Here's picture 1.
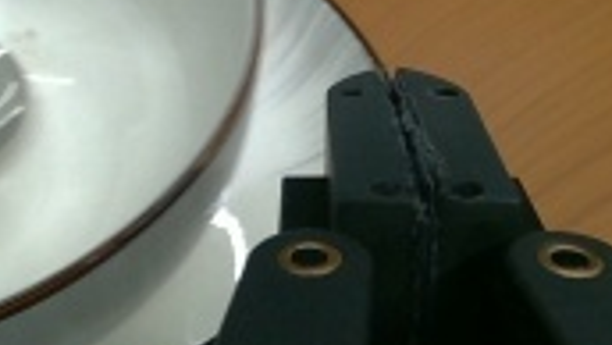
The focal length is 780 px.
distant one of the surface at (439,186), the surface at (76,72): The surface at (76,72).
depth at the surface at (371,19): 22.9 centimeters.
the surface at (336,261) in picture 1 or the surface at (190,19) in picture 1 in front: The surface at (336,261) in picture 1.
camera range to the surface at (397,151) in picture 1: 9.2 centimeters.
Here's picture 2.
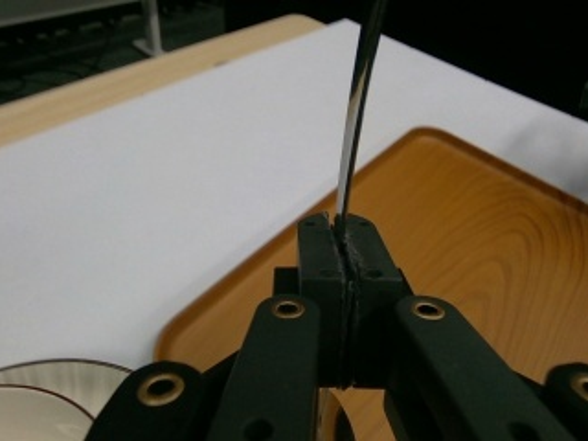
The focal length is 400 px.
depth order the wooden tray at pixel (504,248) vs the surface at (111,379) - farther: The wooden tray at pixel (504,248).
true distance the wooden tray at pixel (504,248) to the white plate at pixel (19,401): 34.5 centimeters.
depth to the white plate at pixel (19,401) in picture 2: 15.2 centimeters.
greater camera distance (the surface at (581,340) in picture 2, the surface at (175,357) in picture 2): The surface at (581,340) in picture 2.
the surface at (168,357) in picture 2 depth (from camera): 23.9 centimeters.
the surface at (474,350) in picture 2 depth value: 6.1 centimeters.
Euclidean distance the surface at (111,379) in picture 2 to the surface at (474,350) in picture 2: 19.6 centimeters.
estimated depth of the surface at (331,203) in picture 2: 34.9 centimeters.
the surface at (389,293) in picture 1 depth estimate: 8.2 centimeters.
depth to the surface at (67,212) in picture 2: 31.0 centimeters.
